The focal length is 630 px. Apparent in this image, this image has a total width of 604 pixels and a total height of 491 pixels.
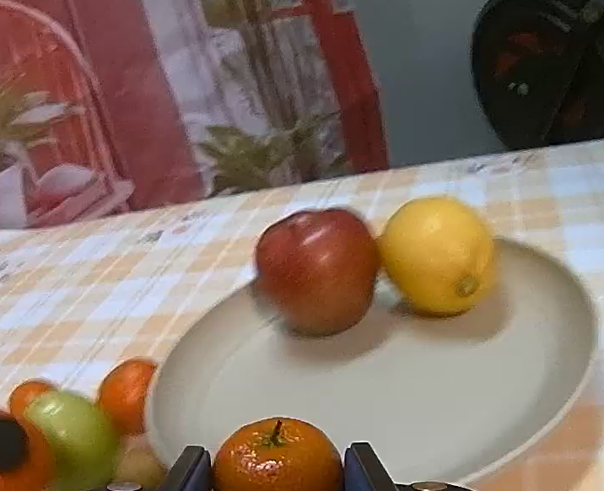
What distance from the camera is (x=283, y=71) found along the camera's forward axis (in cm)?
100.9

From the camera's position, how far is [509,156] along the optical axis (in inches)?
19.25

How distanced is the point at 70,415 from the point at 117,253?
0.286 metres

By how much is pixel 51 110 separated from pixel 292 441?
78.0 centimetres

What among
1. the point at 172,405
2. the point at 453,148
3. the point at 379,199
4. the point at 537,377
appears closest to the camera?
the point at 537,377

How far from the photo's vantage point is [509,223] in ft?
1.244

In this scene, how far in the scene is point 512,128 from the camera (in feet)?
4.764

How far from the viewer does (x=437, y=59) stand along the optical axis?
5.042 ft

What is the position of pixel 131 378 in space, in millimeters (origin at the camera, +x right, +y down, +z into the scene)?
(-79, 61, 280)

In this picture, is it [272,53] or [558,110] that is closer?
[272,53]

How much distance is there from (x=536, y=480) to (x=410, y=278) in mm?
112

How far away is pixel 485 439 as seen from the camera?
0.220 metres

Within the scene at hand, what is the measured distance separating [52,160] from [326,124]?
47.4cm

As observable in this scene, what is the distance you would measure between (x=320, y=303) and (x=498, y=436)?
0.341ft

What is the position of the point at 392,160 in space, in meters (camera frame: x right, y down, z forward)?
(0.229, -0.217, 1.583)

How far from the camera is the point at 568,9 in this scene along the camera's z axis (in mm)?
1126

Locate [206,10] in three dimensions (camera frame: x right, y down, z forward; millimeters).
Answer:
(-142, -361, 910)

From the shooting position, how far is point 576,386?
198mm

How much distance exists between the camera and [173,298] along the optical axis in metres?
0.411

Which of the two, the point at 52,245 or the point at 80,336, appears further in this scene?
the point at 52,245

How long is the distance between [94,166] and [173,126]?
13.7 centimetres

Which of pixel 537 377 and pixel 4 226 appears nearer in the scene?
pixel 537 377

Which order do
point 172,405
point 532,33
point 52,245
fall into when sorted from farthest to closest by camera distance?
point 532,33, point 52,245, point 172,405
